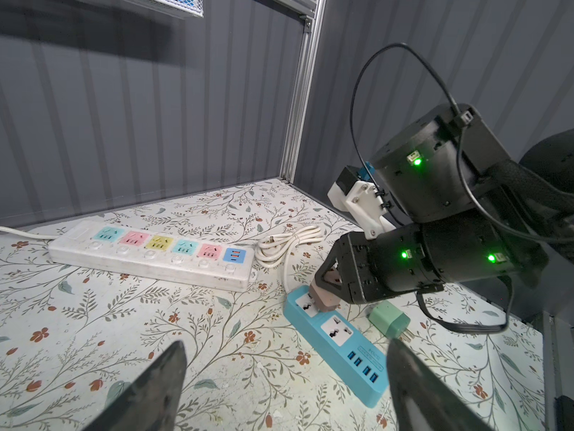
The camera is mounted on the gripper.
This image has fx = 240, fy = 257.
(1) Would a sideways shift to the camera's right take the gripper away from or toward the blue power strip at pixel <348, 352>?
Solution: toward
(2) Bucketing x into two bins where bin 0 is the right half, which does the pale green cube adapter at pixel <389, 319> fall in, column 1 or column 0?
Solution: column 0
